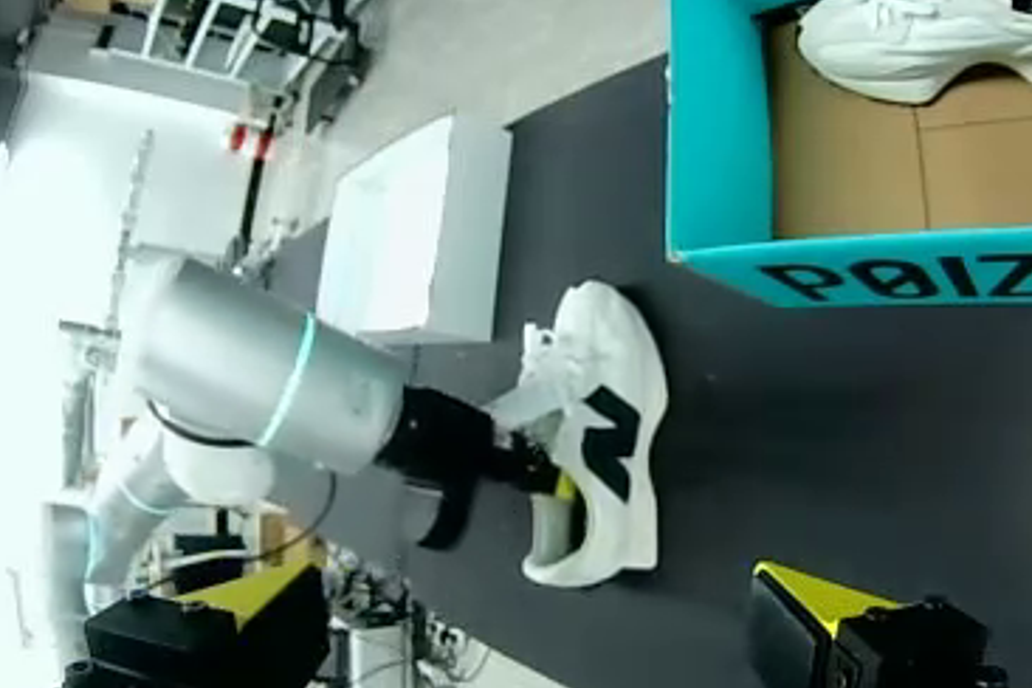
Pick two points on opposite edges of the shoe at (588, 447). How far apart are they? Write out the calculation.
Actual size ~ 25.7 cm
Edge pixels: (558, 308), (616, 570)
Size in pixels = sqrt((616 - 558)**2 + (570 - 308)**2) = 268 px
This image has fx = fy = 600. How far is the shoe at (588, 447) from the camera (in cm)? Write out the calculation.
Depth = focal length * actual size / size in pixels = 600 * 25.7 / 268 = 57.5 cm
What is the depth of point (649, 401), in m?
0.544
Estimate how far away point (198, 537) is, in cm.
388.9
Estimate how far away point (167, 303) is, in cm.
31.0
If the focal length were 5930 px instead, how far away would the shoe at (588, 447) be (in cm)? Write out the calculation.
Depth = focal length * actual size / size in pixels = 5930 * 25.7 / 268 = 568.7 cm
